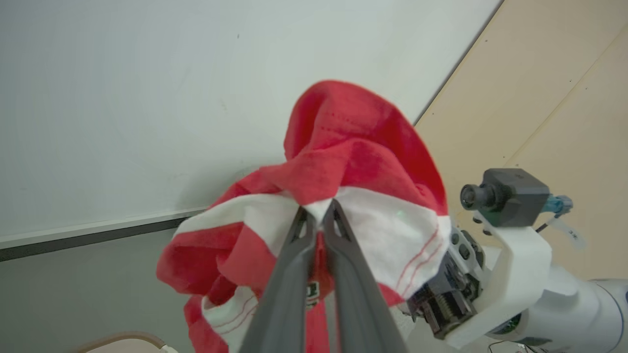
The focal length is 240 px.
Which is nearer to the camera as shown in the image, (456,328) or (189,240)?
(189,240)

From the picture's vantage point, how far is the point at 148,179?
58.8 cm

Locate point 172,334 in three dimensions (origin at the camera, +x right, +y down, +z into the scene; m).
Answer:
(-0.326, 0.343, 0.538)

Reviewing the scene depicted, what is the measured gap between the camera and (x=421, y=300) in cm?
16.6

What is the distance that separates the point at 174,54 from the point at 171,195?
37.5cm

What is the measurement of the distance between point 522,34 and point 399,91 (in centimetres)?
48.7

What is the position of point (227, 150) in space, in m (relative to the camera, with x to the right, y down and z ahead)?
(-0.253, -0.107, 0.701)

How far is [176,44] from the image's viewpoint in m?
0.453

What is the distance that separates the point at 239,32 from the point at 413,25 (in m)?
0.733

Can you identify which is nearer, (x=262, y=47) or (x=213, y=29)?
(x=213, y=29)

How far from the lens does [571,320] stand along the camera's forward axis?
17.7 cm

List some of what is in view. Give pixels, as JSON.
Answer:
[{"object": "clothing", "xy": [353, 161]}]

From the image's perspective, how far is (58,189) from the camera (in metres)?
0.462

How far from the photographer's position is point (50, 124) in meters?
0.393

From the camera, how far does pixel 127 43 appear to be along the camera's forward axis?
40.0 cm

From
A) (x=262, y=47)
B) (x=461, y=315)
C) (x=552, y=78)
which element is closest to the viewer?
(x=461, y=315)

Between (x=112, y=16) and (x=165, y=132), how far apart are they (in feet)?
0.763

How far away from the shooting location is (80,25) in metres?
0.345
